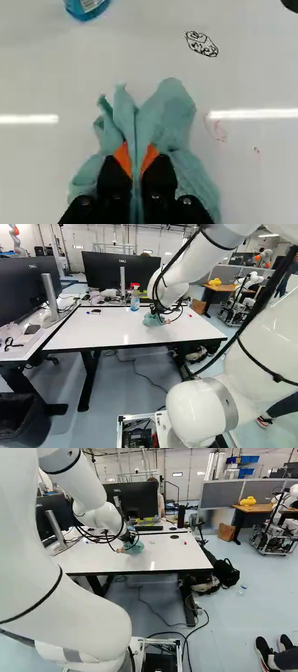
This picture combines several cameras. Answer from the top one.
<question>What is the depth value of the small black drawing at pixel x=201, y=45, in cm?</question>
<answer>about 40.5 centimetres</answer>
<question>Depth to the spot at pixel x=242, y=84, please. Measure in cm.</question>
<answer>about 36.8 centimetres</answer>
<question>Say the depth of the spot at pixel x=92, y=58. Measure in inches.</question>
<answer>about 15.5 inches</answer>
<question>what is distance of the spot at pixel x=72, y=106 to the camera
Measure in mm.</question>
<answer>about 351 millimetres</answer>
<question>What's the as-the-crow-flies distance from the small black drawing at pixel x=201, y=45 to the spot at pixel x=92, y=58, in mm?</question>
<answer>about 213 millimetres</answer>
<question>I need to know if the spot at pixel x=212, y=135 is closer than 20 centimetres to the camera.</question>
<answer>nope</answer>
